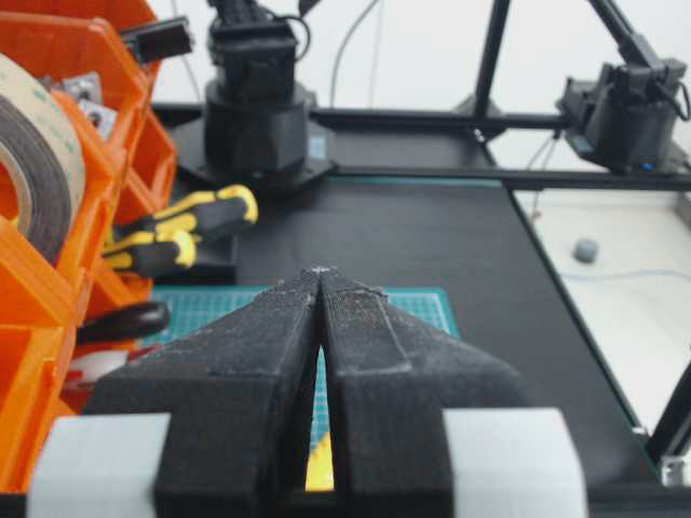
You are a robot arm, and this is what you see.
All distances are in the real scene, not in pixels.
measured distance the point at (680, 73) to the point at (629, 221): 148 cm
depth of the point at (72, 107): 31 cm
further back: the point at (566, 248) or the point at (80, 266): the point at (566, 248)
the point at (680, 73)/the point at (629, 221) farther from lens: the point at (629, 221)
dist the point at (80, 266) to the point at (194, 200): 16 cm
